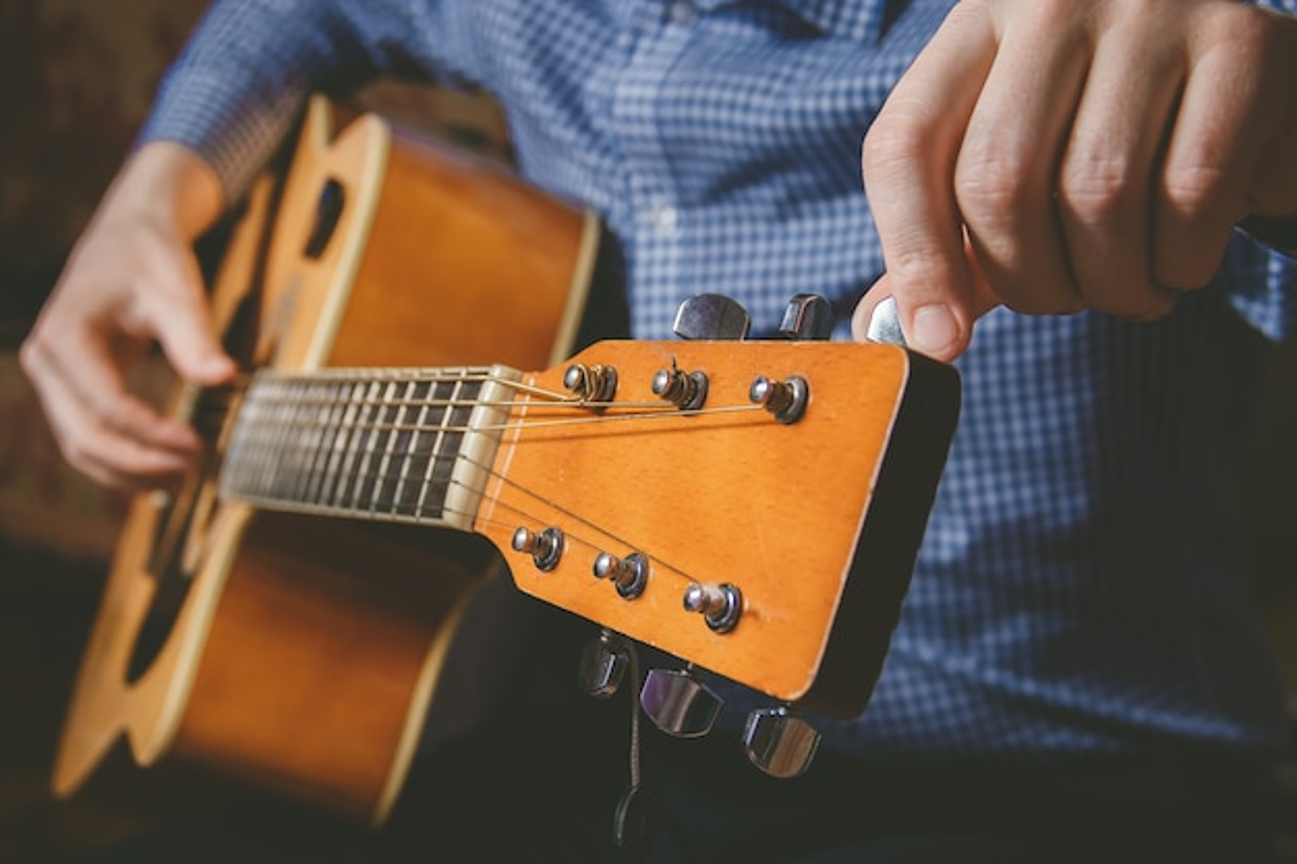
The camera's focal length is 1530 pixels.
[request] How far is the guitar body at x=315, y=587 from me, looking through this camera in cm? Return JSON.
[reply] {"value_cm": 73.0}
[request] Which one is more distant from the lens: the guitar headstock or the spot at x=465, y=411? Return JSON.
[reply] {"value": "spot at x=465, y=411"}
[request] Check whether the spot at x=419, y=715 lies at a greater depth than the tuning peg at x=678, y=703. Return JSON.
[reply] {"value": true}
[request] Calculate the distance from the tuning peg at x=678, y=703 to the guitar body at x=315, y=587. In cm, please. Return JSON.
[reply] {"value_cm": 32.0}
